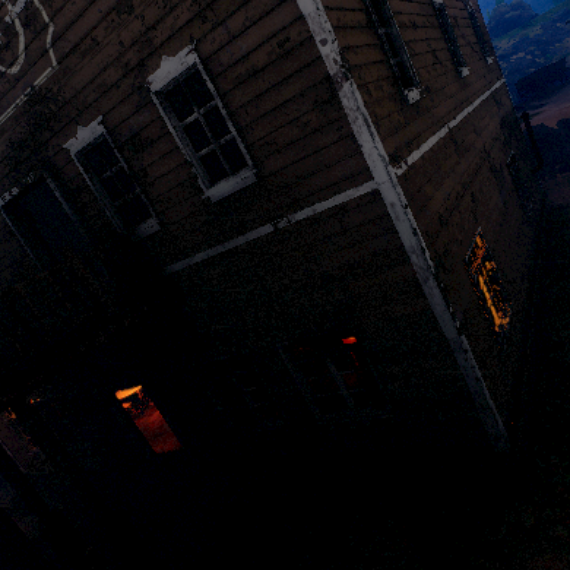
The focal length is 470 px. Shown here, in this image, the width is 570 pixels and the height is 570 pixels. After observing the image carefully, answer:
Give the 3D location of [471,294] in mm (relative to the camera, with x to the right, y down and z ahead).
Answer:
(2698, 135, 6393)

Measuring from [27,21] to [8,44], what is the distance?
61 cm

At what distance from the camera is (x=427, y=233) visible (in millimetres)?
5700

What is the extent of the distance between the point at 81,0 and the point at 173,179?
2.37 m

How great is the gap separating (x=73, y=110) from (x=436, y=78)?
18.9ft

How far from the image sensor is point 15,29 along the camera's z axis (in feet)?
22.7

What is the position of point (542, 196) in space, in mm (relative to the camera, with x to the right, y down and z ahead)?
(8727, -2962, 14750)

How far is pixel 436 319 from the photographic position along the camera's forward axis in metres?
5.65

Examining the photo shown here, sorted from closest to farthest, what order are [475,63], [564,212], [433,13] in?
[433,13] < [475,63] < [564,212]

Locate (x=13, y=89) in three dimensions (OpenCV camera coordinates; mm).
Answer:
(-3971, -2925, 7504)

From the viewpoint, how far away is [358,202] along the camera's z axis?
17.9 feet

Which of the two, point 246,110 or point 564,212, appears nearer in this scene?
point 246,110

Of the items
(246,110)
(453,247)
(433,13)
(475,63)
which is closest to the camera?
(246,110)

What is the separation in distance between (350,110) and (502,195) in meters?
6.22

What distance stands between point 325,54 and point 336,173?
1.26 meters

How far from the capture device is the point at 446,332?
5.64 m

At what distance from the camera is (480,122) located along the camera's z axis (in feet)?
31.8

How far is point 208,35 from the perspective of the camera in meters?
5.50

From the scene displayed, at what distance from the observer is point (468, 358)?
5680 mm

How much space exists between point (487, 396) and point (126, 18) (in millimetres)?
6555

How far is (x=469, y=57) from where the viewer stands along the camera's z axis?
1063 centimetres

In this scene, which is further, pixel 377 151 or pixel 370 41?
pixel 370 41
